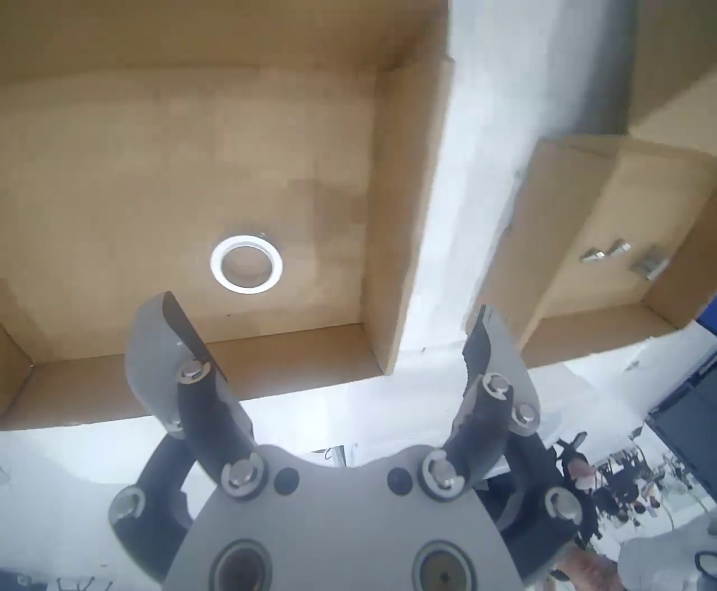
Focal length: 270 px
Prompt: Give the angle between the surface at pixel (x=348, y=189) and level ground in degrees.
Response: 2°

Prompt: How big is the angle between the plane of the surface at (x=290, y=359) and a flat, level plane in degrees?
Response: 80°

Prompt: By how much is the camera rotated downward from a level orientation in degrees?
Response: 51°

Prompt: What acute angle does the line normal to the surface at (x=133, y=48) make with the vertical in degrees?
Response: 72°

